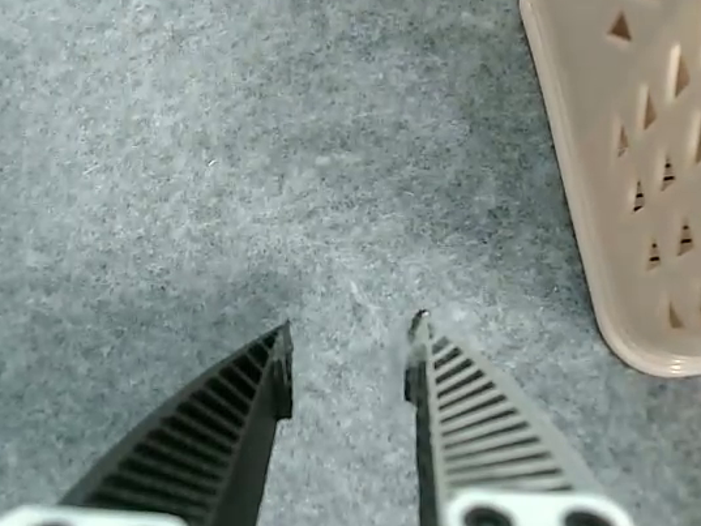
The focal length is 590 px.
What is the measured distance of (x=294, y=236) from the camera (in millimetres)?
190

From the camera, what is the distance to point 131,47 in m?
0.209

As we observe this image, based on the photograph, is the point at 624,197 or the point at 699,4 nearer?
the point at 699,4

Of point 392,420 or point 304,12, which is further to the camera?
point 304,12

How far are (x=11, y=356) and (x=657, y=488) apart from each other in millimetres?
195

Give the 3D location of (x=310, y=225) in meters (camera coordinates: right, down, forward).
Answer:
(-0.013, -0.012, 0.191)

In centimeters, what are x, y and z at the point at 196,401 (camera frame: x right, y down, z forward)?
(-2.8, 2.5, 10.6)

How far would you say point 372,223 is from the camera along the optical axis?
19.0 cm

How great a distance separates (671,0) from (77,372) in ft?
0.608

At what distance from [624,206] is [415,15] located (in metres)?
0.100

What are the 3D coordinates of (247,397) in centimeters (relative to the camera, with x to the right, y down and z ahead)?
(-2.0, 2.6, 11.3)

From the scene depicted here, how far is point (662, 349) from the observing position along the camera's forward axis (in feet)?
0.517

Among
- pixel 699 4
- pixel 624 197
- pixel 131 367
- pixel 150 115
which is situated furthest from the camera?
pixel 150 115

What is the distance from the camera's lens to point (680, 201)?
13.7 centimetres

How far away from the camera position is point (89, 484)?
8.3cm

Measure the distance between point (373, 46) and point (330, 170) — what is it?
49 mm

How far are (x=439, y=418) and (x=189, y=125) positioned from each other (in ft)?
0.474

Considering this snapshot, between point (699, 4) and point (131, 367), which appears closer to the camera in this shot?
point (699, 4)

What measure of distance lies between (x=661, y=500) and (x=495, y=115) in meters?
0.124

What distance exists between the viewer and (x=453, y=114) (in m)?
0.199

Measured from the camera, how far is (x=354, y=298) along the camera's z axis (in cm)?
18.5

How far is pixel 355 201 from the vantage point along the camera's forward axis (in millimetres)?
192

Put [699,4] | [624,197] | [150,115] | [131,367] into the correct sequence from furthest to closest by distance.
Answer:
[150,115] → [131,367] → [624,197] → [699,4]
